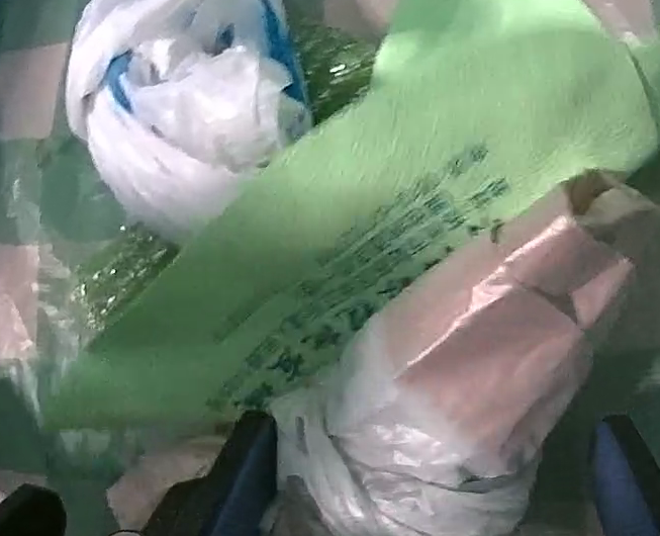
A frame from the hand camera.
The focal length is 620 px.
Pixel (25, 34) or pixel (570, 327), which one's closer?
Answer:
pixel (570, 327)
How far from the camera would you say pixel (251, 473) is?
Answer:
approx. 3.9 inches
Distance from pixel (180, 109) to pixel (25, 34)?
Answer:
approx. 5.0 inches
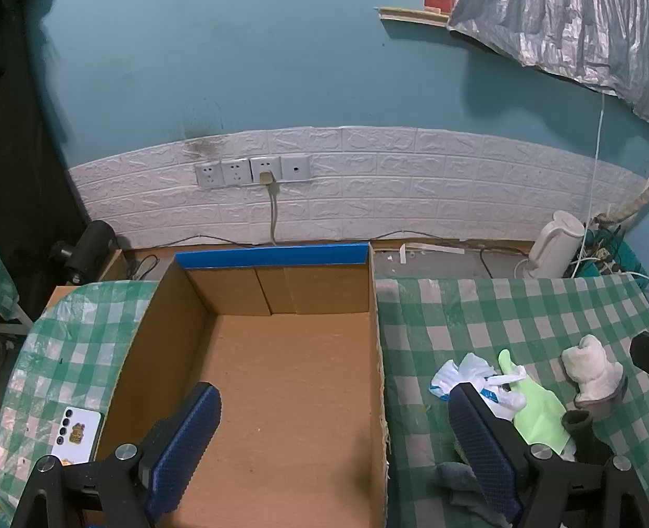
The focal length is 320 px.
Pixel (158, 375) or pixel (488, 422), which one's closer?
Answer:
pixel (488, 422)
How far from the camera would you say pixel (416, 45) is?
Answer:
approx. 24.1 inches
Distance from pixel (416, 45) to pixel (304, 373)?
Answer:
approx. 29.3 inches
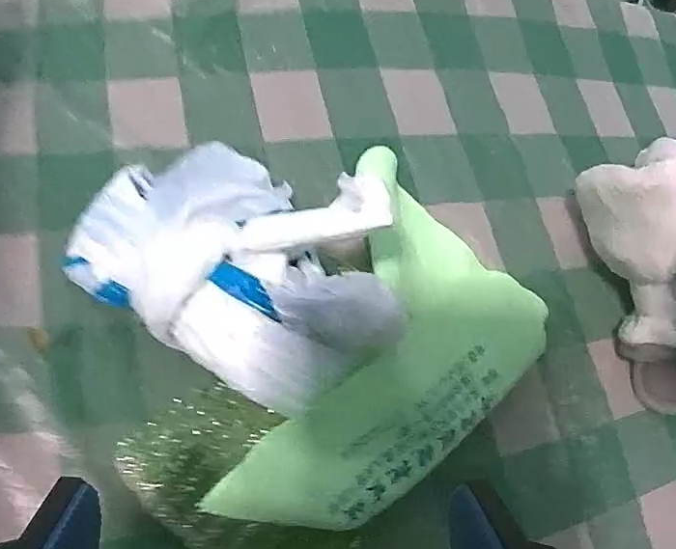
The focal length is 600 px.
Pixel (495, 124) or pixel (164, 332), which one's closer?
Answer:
pixel (164, 332)
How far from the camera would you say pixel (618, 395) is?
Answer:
approx. 9.1 inches
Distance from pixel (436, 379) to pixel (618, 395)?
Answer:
approx. 4.2 inches
